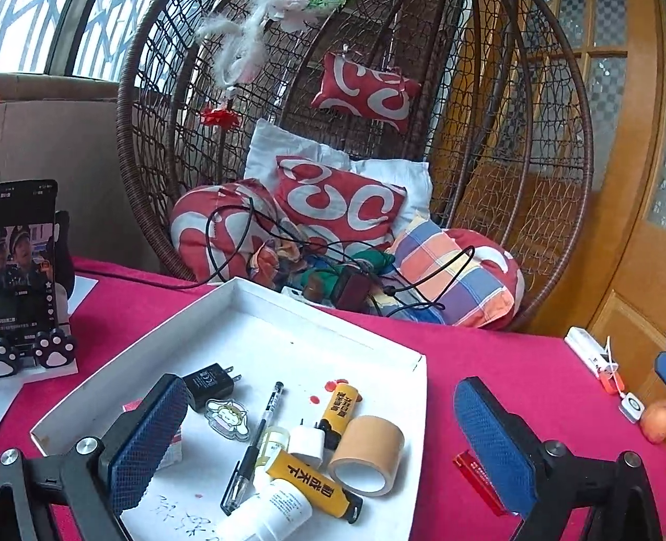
* **closest to lens, the point at (206, 424) or the point at (326, 248):** the point at (206, 424)
* **more distant: the point at (64, 247) or the point at (247, 168):** the point at (247, 168)
* **distance from camera to the point at (534, 421):** 332 millimetres
* **viewer distance to the point at (364, 52):** 817 millimetres
* **depth of the point at (311, 247):** 774 millimetres
* **line length the point at (311, 247) to the point at (326, 248):** 36 millimetres
* **distance between the point at (64, 247) and the point at (206, 424):** 220 millimetres
* **the point at (247, 168) / the point at (364, 52) distance:** 512 millimetres
